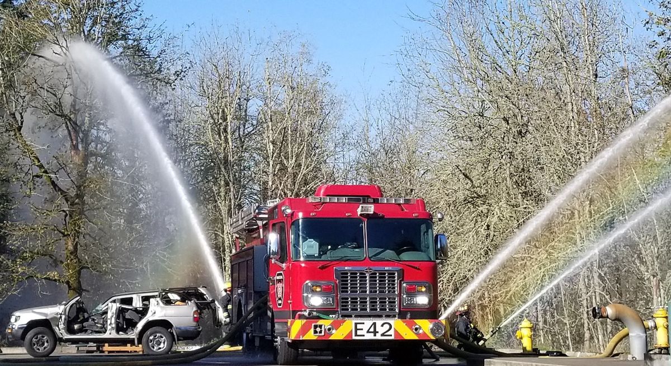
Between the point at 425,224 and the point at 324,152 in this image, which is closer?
the point at 425,224

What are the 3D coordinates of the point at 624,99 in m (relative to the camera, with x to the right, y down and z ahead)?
(7.56, -2.17, 23.48)

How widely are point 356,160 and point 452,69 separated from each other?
23.3 metres

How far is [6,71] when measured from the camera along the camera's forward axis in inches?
1179

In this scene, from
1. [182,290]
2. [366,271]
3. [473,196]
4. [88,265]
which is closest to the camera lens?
[366,271]

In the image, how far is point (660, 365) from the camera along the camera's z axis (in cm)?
1033

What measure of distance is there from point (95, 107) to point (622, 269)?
17993 mm

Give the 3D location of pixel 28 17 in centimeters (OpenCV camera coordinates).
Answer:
(-1084, -584, 3175)

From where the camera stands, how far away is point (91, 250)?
31312 mm

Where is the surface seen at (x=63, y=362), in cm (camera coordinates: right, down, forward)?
(-506, 334, 1670)

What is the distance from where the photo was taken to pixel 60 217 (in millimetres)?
31984

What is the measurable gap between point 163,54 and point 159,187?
4.85m

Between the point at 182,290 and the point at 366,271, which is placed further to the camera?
the point at 182,290

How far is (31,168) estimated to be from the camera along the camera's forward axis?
3109 centimetres

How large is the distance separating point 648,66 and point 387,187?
21431 millimetres

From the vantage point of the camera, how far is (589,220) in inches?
862

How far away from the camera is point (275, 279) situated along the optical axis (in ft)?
53.6

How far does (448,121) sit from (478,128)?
3.09 feet

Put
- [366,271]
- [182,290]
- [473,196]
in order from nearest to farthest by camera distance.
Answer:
[366,271] → [182,290] → [473,196]

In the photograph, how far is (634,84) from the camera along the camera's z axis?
24.5 meters

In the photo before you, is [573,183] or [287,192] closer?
[573,183]

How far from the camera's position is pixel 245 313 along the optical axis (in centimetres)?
2086

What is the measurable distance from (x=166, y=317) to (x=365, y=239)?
7846 mm
